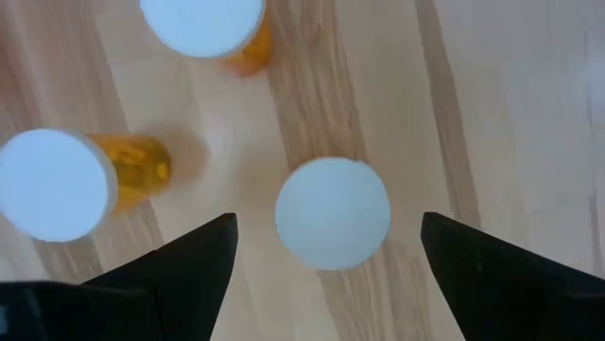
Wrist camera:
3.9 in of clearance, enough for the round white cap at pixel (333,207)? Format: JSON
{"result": true}

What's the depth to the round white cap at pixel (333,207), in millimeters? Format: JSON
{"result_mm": 118}

